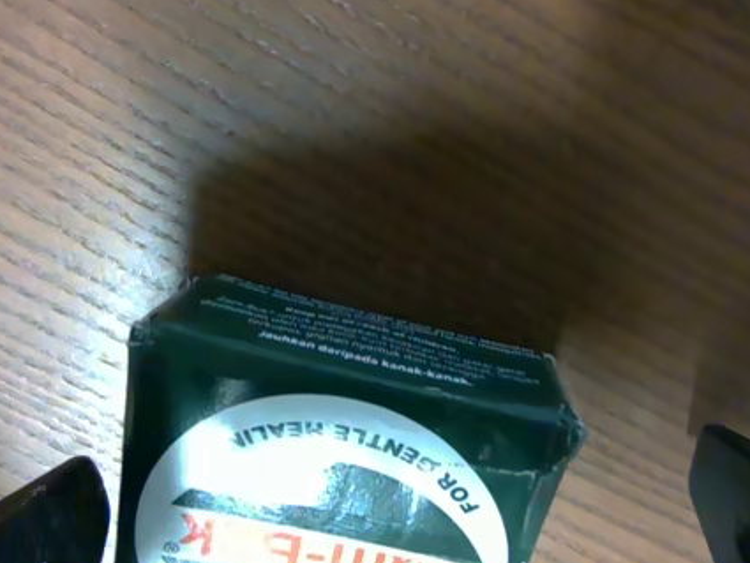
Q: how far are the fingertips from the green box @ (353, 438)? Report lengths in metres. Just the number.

0.021

